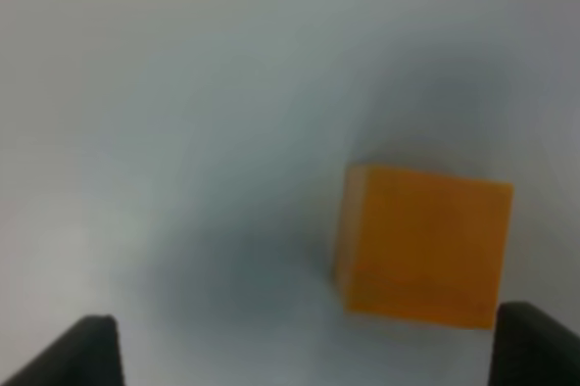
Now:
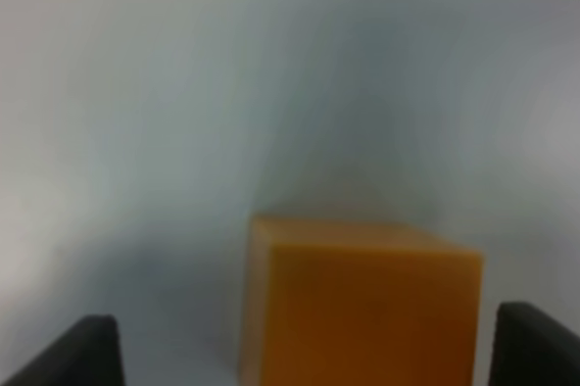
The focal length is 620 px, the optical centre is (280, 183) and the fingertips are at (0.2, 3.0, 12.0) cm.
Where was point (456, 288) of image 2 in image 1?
[493, 207]
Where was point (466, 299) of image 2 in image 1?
[499, 215]
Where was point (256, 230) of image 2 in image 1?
[350, 171]
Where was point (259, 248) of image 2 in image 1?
[356, 178]
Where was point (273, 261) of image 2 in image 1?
[369, 178]
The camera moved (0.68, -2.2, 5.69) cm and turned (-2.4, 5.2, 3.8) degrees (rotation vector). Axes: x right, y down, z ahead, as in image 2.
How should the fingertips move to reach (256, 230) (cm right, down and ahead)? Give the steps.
In image 1: (350, 171)
Lens distortion: small
Without the rotation = (350, 171) rotated by (2.4, -5.2, -3.8) degrees = (292, 142)
Shift in y = 142 − 230 = -88 px
Pixels from centre = 142 − 183 = -41 px
Depth = (focal length × move down − pixels from centre × move ahead) / shift = (620 × (-2.2) − (-41) × 5.69) / (-88) = (-1364 − (-233.29)) / (-88) = -1130.71 / (-88) = 12.8 cm
Right of the camera = (x − centre x) × depth / focal length = (256 − 280) × 12.8 / 620 = -0.5 cm
Down from the camera = (y − centre y) × depth / focal length = (230 − 183) × 12.8 / 620 = 1.0 cm
From the fingertips = (right, down, depth) − fingertips = (-0.5, 1.0, 12.8) − (0.2, 3.0, 12.0) = (-0.7, -2.0, 0.8) cm
Between the fingers? no
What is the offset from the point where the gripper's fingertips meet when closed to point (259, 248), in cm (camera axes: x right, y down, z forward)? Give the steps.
In image 1: (356, 178)
Lens distortion: small
Without the rotation = (356, 178) rotated by (2.4, -5.2, -3.8) degrees = (298, 149)
Shift in y = 149 − 248 = -99 px
Pixels from centre = 149 − 183 = -34 px
Depth = (focal length × move down − pixels from centre × move ahead) / shift = (620 × (-2.2) − (-34) × 5.69) / (-99) = (-1364 − (-193.46)) / (-99) = -1170.54 / (-99) = 11.8 cm
Right of the camera = (x − centre x) × depth / focal length = (259 − 280) × 11.8 / 620 = -0.4 cm
Down from the camera = (y − centre y) × depth / focal length = (248 − 183) × 11.8 / 620 = 1.2 cm
From the fingertips = (right, down, depth) − fingertips = (-0.4, 1.2, 11.8) − (0.2, 3.0, 12.0) = (-0.6, -1.8, -0.2) cm
Between the fingers? maybe
